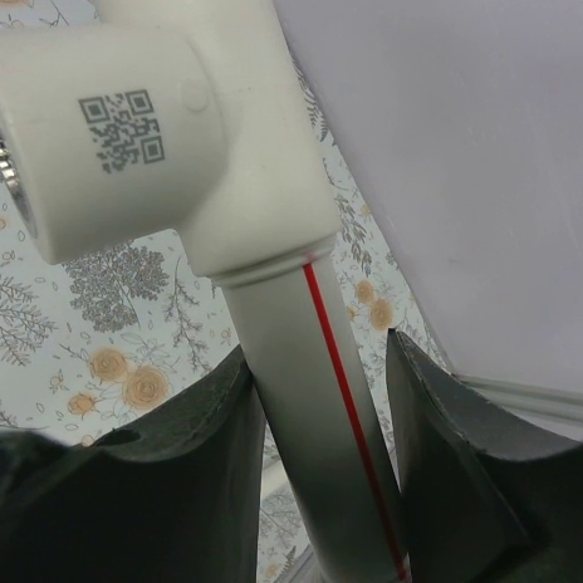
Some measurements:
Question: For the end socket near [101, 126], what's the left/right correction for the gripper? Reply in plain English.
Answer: In the left-right direction, the end socket near [101, 126] is displaced from the claw by 3.3 centimeters to the left.

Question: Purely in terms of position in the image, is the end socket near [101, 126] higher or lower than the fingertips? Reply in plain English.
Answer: In the image, the end socket near [101, 126] appears higher than the fingertips.

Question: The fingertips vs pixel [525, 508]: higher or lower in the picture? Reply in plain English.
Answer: The fingertips are higher in the picture.

